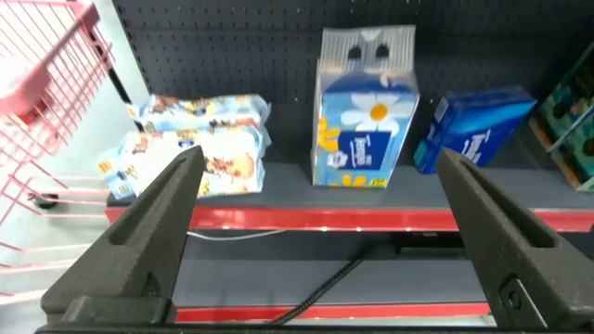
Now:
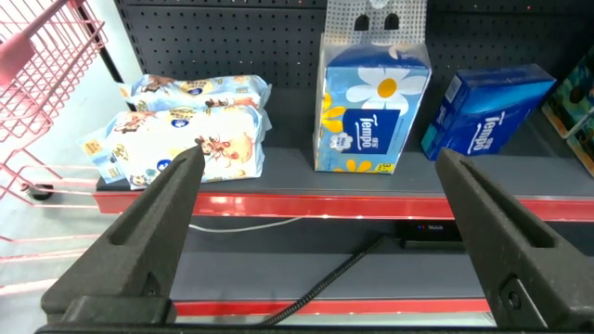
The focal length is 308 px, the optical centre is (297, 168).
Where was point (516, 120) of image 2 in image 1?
[501, 137]
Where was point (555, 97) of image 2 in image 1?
[540, 112]
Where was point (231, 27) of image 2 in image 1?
[232, 48]
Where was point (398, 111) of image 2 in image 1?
[389, 133]
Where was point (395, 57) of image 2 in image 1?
[386, 84]
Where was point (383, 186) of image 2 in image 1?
[378, 200]
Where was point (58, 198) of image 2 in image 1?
[63, 207]
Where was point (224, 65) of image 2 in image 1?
[225, 83]
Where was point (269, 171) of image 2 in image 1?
[270, 186]
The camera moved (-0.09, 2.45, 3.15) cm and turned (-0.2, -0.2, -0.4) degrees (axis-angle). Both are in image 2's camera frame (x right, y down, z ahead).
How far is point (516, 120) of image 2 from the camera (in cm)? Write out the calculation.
Match in image 1: (501, 137)
Lens distortion: small
Without the rotation = (501, 137) rotated by (0.2, 0.2, 0.4) degrees = (503, 137)
Parallax in y = 137 - 120 = 17 px
Pixels from centre = 137 - 168 = -31 px
Depth = (focal length · move down - pixels from centre · move ahead) / parallax = (308 · 2.45 - (-31) · 3.15) / 17 = (754.6 - (-97.65)) / 17 = 852.25 / 17 = 50.1 cm
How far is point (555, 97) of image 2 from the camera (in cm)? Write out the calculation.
Match in image 1: (540, 112)
Lens distortion: small
Without the rotation = (540, 112) rotated by (0.2, 0.2, 0.4) degrees = (542, 112)
Parallax in y = 112 - 97 = 15 px
Pixels from centre = 112 - 168 = -56 px
Depth = (focal length · move down - pixels from centre · move ahead) / parallax = (308 · 2.45 - (-56) · 3.15) / 15 = (754.6 - (-176.4)) / 15 = 931 / 15 = 62.1 cm
